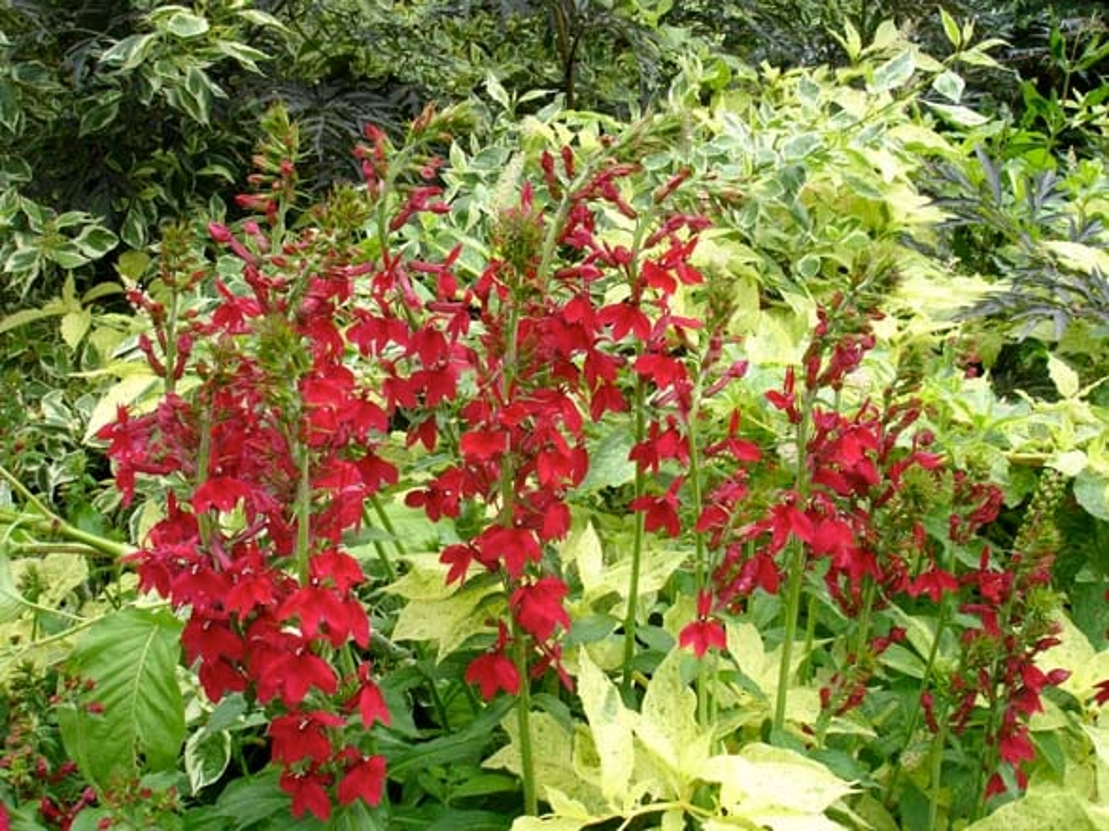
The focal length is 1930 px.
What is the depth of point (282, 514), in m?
1.38
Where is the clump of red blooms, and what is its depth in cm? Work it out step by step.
Location: (516, 454)
Opposite edges: (123, 416), (1045, 552)
Apparent size = √((1045 − 123)² + (552 − 416)²) = 932 px
Actual size ≈ 70.3 cm
Distance = focal length × actual size / apparent size = 1930 × 70.3 / 932 = 145.6 cm
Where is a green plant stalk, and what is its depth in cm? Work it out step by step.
Location: (514, 624)
Opposite edges: (511, 295), (529, 813)
Apparent size = √((529 − 511)² + (813 − 295)²) = 518 px
Actual size ≈ 38.8 cm
Distance = focal length × actual size / apparent size = 1930 × 38.8 / 518 = 144.6 cm
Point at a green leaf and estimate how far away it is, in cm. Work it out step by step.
Location: (129, 695)
Opposite edges: (119, 775), (140, 609)
Apparent size = √((140 − 119)² + (775 − 609)²) = 167 px
Actual size ≈ 13.0 cm
Distance = focal length × actual size / apparent size = 1930 × 13.0 / 167 = 150.2 cm
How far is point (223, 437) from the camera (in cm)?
139.7
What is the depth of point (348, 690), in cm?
140.8
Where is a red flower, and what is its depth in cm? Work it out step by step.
Location: (303, 737)
Opposite edges: (272, 746), (342, 724)
Apparent size = √((342 − 272)² + (746 − 724)²) = 73 px
Actual size ≈ 5.2 cm
Distance = focal length × actual size / apparent size = 1930 × 5.2 / 73 = 137.5 cm
